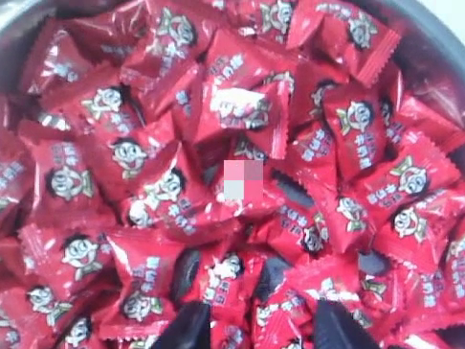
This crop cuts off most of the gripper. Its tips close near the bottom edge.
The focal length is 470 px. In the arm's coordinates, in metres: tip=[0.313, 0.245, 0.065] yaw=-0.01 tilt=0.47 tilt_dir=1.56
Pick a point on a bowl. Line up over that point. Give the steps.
Bowl: pixel (443, 74)
Spot straight below the gripper: (261, 308)
Offset right in the picture ~ 0.070 m
Offset up in the picture ~ 0.092 m
Picture right, in the arm's axes = (cos(yaw), sin(yaw)) = (cos(-0.01), sin(-0.01)) = (1.000, -0.010)
Picture up, in the arm's axes = (-sin(yaw), cos(yaw)) = (0.010, 1.000)
Move = offset right * picture right + offset up * picture up = 0.070 * (1.000, -0.010) + 0.092 * (0.010, 1.000) = (0.071, 0.091) m
Goal = tip + move = (0.313, 0.245) + (0.071, 0.091) = (0.384, 0.336) m
Distance to move = sqrt(0.071**2 + 0.091**2) = 0.115 m
Lined up before moving (within 0.02 m)? 0.115 >= 0.02, so no
